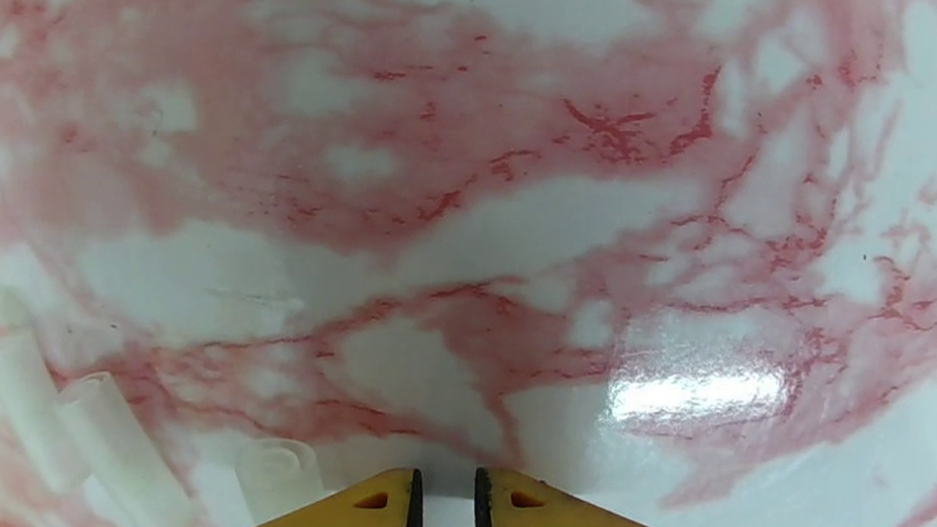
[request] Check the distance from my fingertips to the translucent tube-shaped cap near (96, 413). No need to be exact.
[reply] about 0.07 meters
